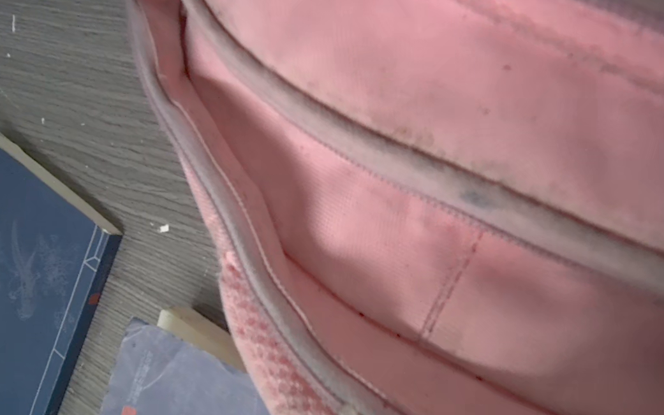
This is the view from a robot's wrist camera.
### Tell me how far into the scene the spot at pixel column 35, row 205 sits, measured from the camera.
9.4 in

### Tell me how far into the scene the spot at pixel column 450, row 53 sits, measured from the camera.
3.7 in

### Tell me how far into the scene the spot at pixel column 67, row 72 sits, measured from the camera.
10.1 in

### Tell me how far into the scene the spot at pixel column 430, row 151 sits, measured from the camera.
3.7 in

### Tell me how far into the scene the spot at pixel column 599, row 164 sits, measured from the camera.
3.1 in

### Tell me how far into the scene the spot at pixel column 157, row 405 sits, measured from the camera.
6.5 in

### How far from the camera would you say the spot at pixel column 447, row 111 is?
3.7 in

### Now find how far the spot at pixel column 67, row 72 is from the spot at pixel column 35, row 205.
2.8 in

